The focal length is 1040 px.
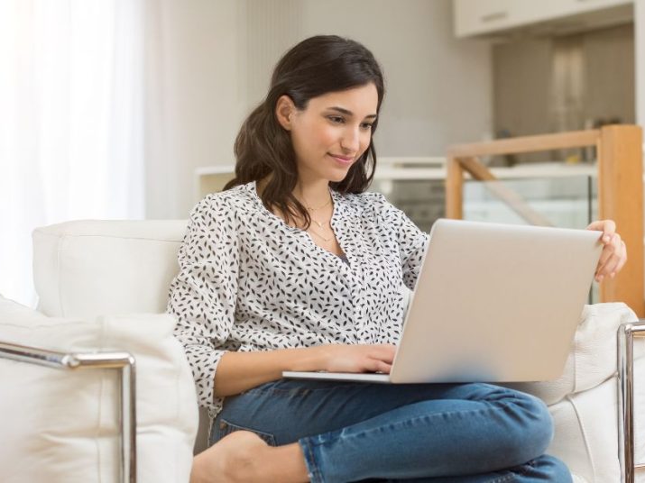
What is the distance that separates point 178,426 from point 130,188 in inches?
116

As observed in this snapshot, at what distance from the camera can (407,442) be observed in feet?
5.07

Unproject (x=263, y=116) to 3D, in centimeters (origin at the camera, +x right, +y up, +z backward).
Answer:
(-11, 24, -197)

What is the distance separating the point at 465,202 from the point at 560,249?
7.21 ft

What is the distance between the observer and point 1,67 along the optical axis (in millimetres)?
3526

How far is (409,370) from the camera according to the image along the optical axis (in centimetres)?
152

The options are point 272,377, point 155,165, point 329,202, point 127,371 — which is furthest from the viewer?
point 155,165

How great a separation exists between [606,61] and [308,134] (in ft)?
14.9

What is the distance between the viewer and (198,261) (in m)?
1.78

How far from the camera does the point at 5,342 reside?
4.88 feet

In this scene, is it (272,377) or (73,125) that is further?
(73,125)

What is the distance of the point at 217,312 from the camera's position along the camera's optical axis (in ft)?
5.73

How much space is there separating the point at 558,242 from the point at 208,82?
13.2 feet

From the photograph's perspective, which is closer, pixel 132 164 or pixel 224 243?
pixel 224 243

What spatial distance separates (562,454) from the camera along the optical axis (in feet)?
6.08

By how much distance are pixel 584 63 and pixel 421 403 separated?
4988 mm

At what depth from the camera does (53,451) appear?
141 cm

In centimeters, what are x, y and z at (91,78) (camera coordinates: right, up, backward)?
(-91, 64, -413)

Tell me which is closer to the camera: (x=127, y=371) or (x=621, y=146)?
(x=127, y=371)

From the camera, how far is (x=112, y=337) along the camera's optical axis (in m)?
1.44

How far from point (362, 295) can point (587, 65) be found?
15.4 feet

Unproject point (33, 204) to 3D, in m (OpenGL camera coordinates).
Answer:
(-0.97, 0.13, -3.54)

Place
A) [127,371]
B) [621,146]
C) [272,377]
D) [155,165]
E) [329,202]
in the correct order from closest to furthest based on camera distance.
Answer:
[127,371] < [272,377] < [329,202] < [621,146] < [155,165]
